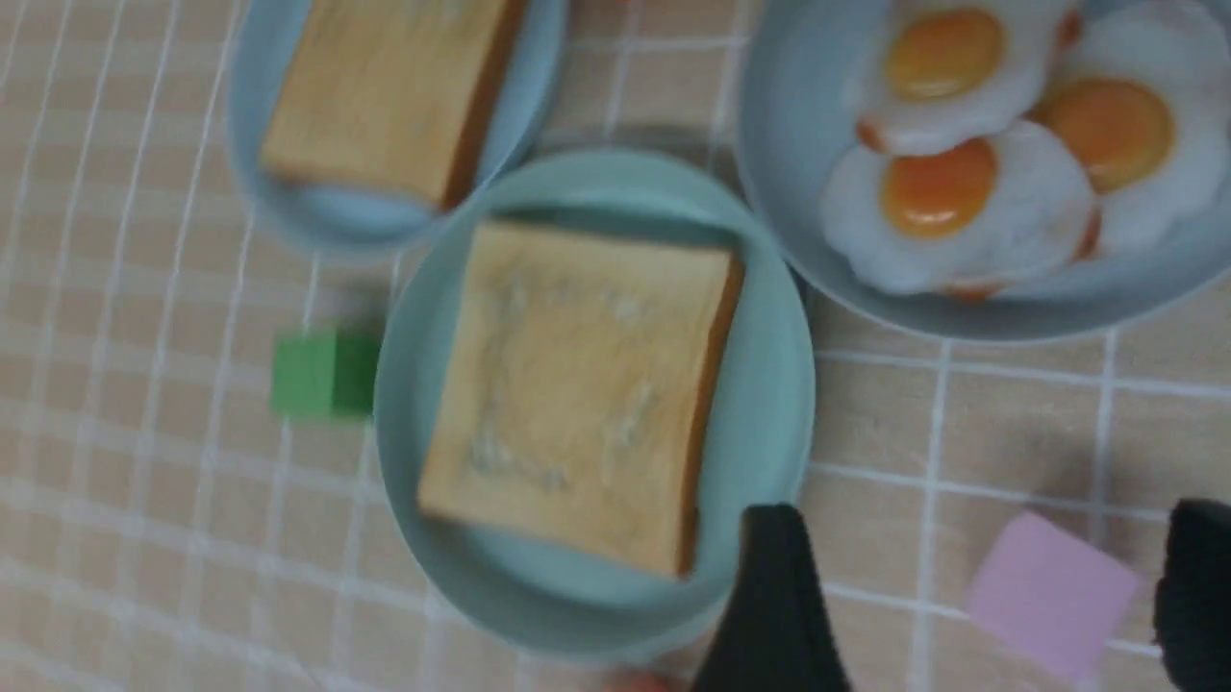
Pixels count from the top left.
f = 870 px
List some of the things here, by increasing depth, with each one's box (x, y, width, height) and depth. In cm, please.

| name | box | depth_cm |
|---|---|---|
| pink cube | [967, 513, 172, 170] | 24.2 |
| orange object | [1036, 79, 139, 114] | 28.0 |
| fried egg | [1031, 0, 200, 256] | 28.1 |
| fried egg | [820, 121, 278, 176] | 28.8 |
| orange object | [880, 138, 117, 101] | 29.7 |
| orange object | [885, 8, 121, 93] | 30.1 |
| fried egg | [843, 0, 239, 156] | 30.2 |
| bread slice | [417, 221, 325, 358] | 32.4 |
| gray bowl | [738, 0, 493, 343] | 32.7 |
| light green plate | [375, 151, 440, 510] | 34.0 |
| green cube | [270, 331, 110, 88] | 36.8 |
| bread slice | [261, 0, 266, 209] | 39.6 |
| light blue plate | [228, 0, 340, 258] | 41.1 |

